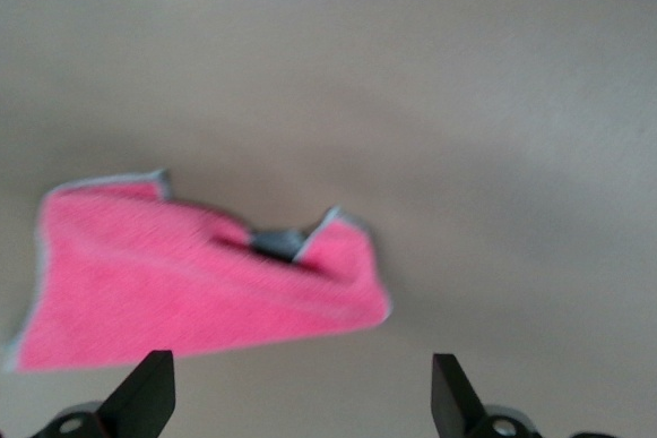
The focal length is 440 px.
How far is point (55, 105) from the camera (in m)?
0.271
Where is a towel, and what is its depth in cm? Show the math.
Position in the image: (146, 271)
Endpoints: (38, 280), (368, 239)
Apparent span = √((368 - 38)² + (280 - 239)²) = 333 px
True span ≈ 23.0 cm
Depth = focal length × true span / apparent span = 440 × 23.0 / 333 = 30.4 cm
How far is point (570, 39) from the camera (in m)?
0.271
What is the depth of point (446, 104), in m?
0.281
